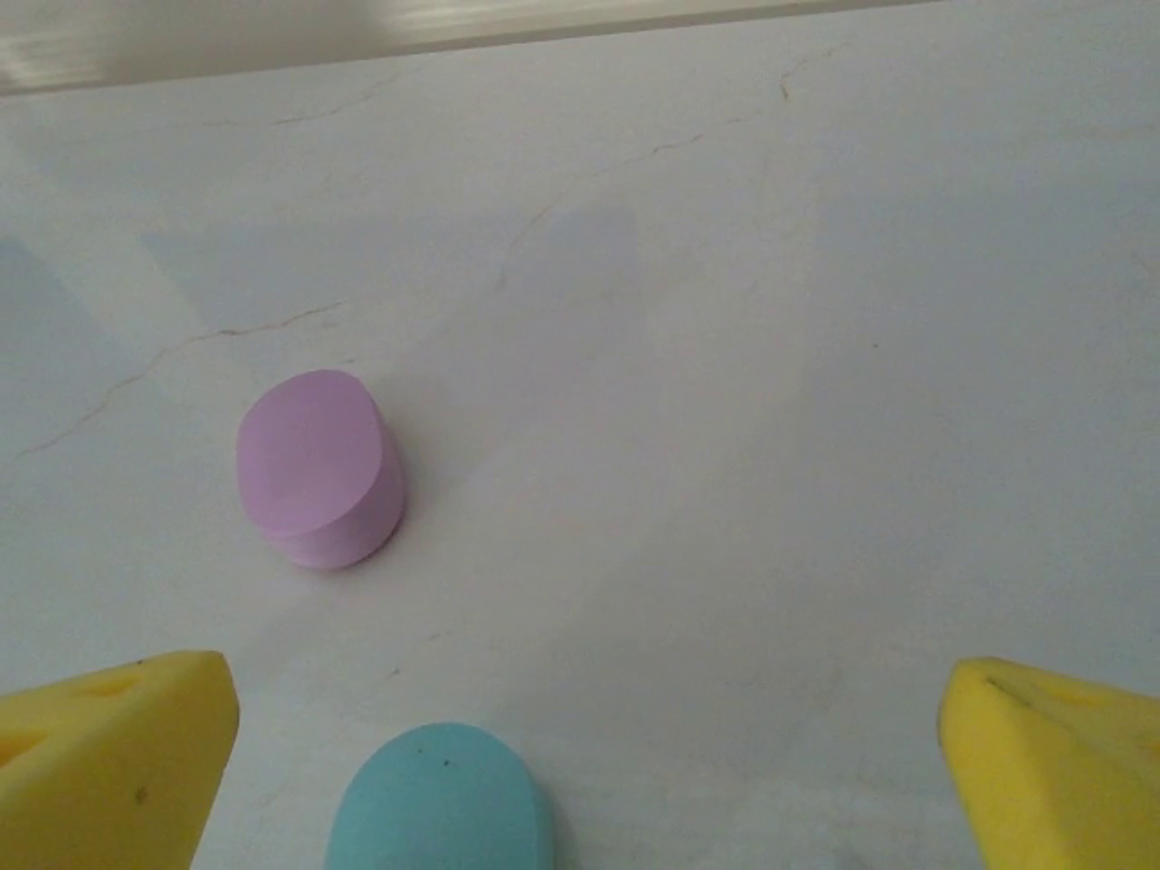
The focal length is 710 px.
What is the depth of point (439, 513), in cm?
20.2
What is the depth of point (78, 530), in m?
0.221
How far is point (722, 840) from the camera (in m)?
0.140
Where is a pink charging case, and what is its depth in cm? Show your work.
Position in the image: (319, 470)
Opposite edges: (246, 509), (390, 436)
Size in the image = √((390 - 246)² + (509 - 436)²) = 161 px
True size ≈ 4.1 cm
Distance = focal length · true size / size in the image = 710 · 4.1 / 161 = 18.1 cm
